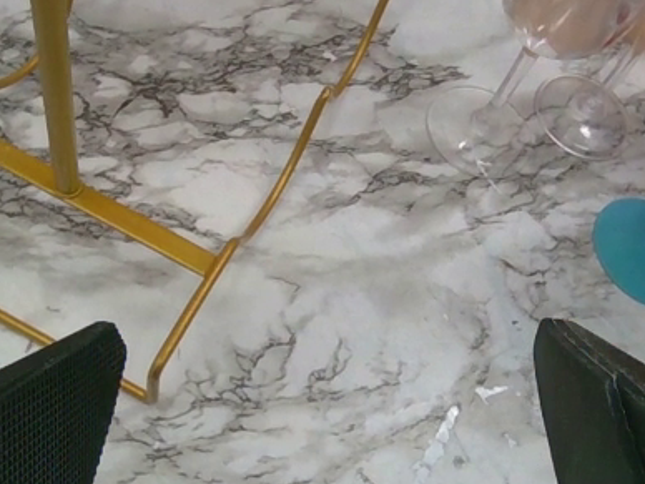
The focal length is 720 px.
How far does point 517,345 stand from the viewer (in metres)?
0.38

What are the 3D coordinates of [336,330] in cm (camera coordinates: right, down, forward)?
(0.8, 4.4, 36.1)

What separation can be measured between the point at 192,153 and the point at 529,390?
21.8cm

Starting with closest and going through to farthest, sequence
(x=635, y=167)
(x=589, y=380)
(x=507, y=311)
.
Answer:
(x=589, y=380), (x=507, y=311), (x=635, y=167)

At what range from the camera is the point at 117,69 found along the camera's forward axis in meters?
0.41

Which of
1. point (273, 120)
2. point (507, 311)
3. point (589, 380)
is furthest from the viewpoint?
point (273, 120)

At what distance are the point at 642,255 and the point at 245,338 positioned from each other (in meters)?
0.24

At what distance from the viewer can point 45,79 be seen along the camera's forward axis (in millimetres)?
248

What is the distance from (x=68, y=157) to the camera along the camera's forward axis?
0.29 meters

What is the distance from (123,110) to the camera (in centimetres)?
39.7

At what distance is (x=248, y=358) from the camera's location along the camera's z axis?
34.6 centimetres

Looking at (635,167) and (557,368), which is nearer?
(557,368)

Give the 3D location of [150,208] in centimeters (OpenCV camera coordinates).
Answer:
(-8.7, -1.7, 37.4)

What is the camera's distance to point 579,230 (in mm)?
423

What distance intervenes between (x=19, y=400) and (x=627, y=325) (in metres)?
0.36

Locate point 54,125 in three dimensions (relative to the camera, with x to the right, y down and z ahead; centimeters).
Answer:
(-9.9, -4.3, 27.1)

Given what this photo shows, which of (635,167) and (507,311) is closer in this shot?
(507,311)

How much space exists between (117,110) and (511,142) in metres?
0.23

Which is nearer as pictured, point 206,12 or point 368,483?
point 368,483

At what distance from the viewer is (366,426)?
1.121 ft

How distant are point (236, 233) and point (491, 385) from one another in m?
0.15

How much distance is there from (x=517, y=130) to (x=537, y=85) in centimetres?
4.7

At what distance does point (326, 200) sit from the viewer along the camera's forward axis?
1.302ft
